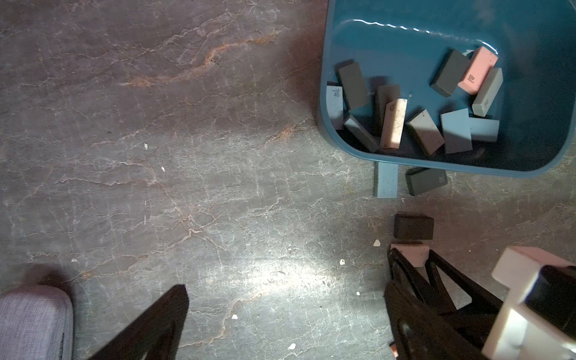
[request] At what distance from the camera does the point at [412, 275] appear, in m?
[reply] About 0.203 metres
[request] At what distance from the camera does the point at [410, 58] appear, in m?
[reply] About 0.236 metres
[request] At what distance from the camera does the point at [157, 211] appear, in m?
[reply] About 0.228 metres
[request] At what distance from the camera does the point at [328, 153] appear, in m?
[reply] About 0.239 metres
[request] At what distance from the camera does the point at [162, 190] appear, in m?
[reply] About 0.227 metres
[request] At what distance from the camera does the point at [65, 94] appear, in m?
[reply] About 0.214 metres
